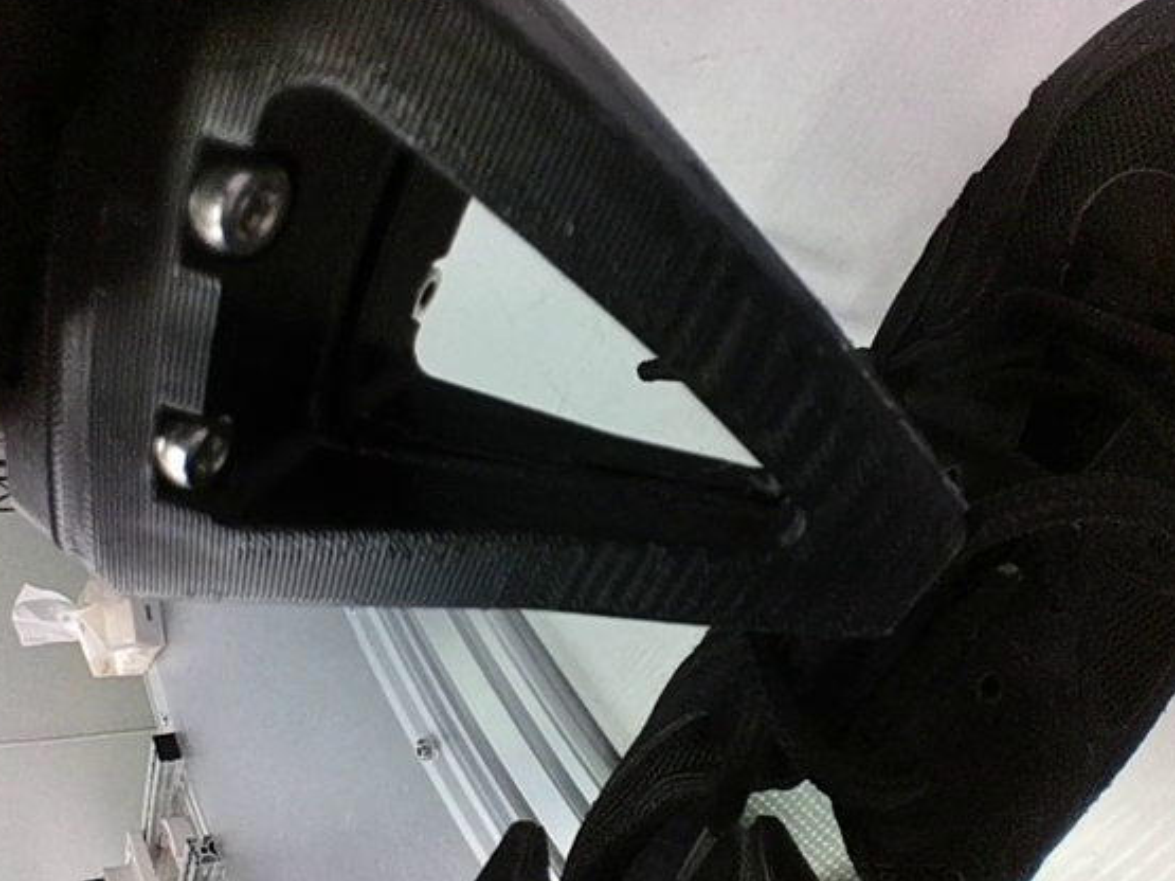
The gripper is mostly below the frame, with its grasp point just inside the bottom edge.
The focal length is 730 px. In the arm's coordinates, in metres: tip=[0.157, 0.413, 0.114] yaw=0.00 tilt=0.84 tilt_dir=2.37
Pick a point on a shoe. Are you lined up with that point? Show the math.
Shoe: at (1108, 348)
Where the gripper would land, going straight down: (717, 814)
Gap right in the picture: about 0.056 m
Gap up in the picture: about 0.071 m
Picture right, in the arm's axes = (cos(yaw), sin(yaw)) = (cos(0.00), sin(0.00)) = (1.000, 0.000)
Picture up, in the arm's axes = (-sin(yaw), cos(yaw)) = (0.000, 1.000)
Move = gap right * picture right + gap up * picture up = 0.056 * (1.000, 0.000) + 0.071 * (0.000, 1.000) = (0.056, 0.071) m
Target = tip + move = (0.157, 0.413) + (0.056, 0.071) = (0.213, 0.484) m
Length of the move = sqrt(0.056^2 + 0.071^2) = 0.090 m
Lined up (within 0.02 m)? 0.090 >= 0.02, so no
